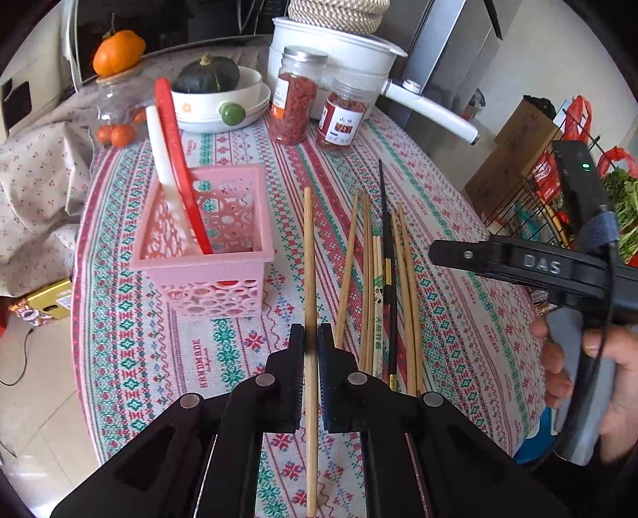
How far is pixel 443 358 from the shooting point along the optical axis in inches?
8.51

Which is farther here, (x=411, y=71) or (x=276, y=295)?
(x=411, y=71)

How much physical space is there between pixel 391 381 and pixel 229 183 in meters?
0.207

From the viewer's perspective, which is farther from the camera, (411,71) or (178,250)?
(411,71)

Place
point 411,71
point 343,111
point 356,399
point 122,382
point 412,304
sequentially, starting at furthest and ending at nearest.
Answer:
point 411,71, point 343,111, point 412,304, point 122,382, point 356,399

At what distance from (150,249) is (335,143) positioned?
0.961 ft

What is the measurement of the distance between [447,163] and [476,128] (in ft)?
3.261

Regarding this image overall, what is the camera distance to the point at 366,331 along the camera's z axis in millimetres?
214

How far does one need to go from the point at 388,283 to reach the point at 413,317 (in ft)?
0.143

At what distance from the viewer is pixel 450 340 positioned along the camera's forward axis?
0.228m

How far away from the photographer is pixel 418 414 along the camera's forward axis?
0.061 meters

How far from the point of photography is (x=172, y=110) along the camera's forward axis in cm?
11.2

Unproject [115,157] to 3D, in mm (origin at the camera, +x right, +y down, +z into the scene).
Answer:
(-294, -167, 250)

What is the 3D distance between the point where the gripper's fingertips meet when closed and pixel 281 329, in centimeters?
7.9

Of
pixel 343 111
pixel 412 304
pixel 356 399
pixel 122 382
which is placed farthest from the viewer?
pixel 343 111

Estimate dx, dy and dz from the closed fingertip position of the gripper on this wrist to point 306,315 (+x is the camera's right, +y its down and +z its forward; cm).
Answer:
(-0.3, -0.8, 0.8)

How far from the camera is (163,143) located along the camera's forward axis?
4.65 inches

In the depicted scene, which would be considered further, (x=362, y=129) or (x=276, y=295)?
(x=362, y=129)

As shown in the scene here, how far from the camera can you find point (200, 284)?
0.451ft

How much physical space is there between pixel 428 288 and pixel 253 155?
0.927 ft

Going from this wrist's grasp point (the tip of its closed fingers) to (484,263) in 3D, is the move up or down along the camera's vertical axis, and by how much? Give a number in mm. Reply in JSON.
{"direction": "up", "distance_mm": 38}

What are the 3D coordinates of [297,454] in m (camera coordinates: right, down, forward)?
(-0.011, 0.145, 0.151)

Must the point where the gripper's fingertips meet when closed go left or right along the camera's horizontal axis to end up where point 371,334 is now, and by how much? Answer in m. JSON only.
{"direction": "right", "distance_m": 0.054}

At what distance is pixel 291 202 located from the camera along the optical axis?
277 mm

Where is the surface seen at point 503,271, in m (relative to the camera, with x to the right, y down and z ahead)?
(0.110, 0.002, 0.109)

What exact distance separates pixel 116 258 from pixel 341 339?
0.237 meters

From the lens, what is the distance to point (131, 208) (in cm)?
22.2
